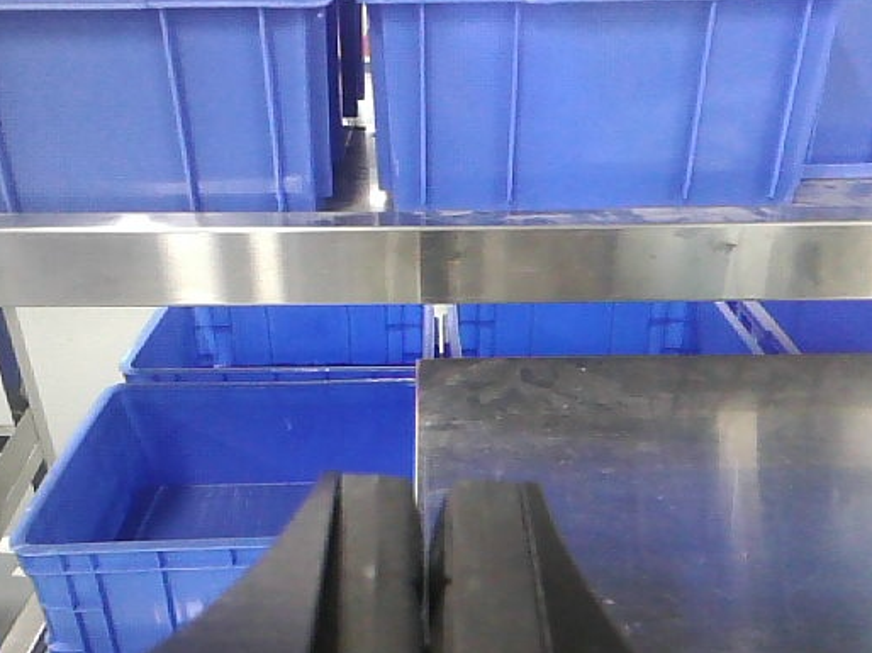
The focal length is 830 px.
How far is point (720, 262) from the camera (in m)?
0.59
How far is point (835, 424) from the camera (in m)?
0.53
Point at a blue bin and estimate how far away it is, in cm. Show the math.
Position in the image: (564, 95)
Edge pixels: (377, 95), (818, 95)
Size in the image = 818 - 377 = 441 px
Real size ≈ 31.5 cm
Distance from the camera = focal length · real size / size in the image = 830 · 31.5 / 441 = 59.3 cm
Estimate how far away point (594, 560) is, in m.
0.43
